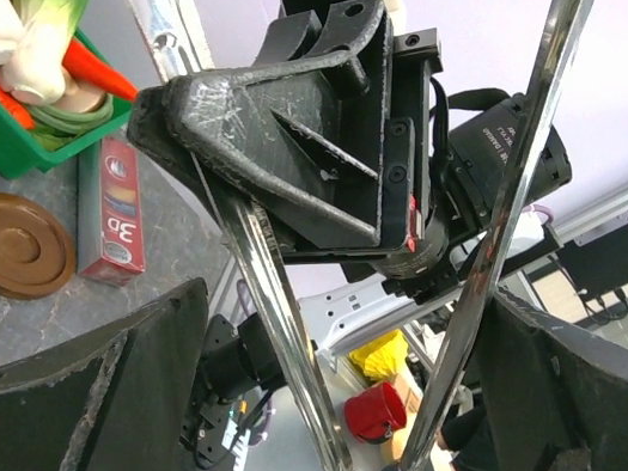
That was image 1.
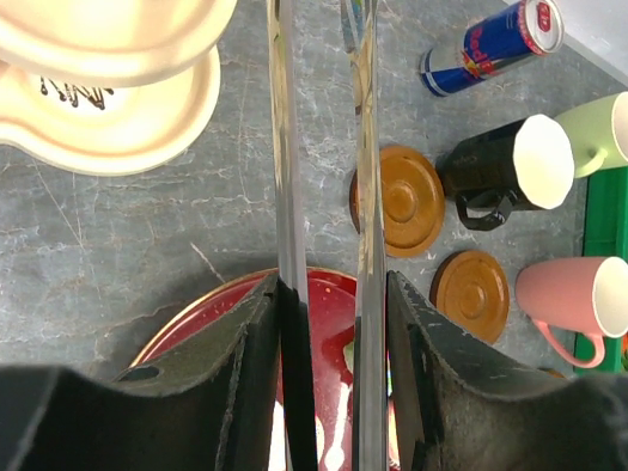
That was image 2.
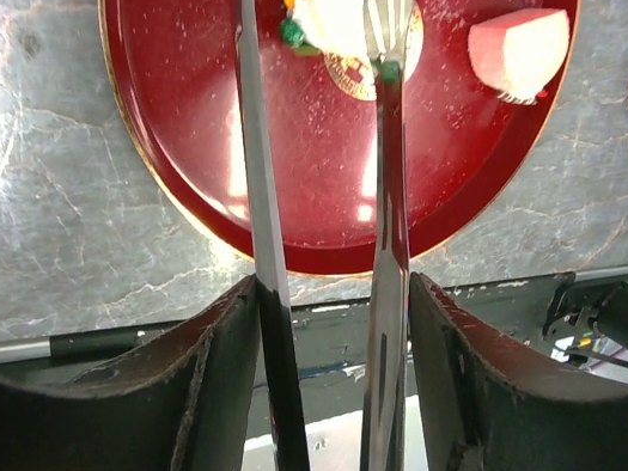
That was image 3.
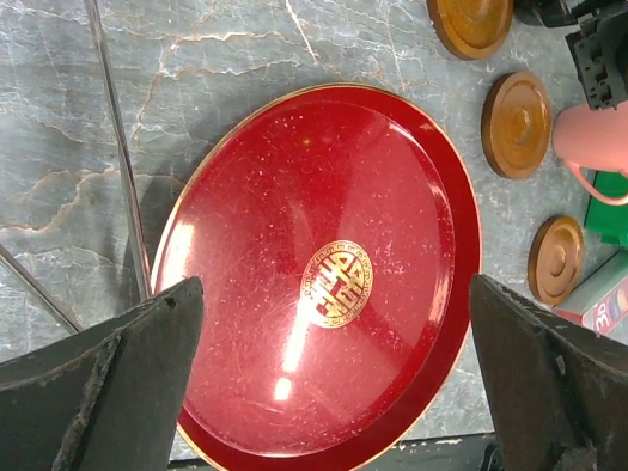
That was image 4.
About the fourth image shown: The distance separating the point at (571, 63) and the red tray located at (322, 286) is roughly 41.1 cm.
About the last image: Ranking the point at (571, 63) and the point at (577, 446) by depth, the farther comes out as the point at (571, 63).
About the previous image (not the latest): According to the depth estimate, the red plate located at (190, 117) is 25.5 cm from the camera.
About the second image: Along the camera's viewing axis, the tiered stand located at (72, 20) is 20.7 cm out.
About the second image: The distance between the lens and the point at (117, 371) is 34.0 cm.
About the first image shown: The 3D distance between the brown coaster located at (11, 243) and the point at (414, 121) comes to 42.4 cm.
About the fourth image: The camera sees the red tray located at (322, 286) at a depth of 36.3 cm.
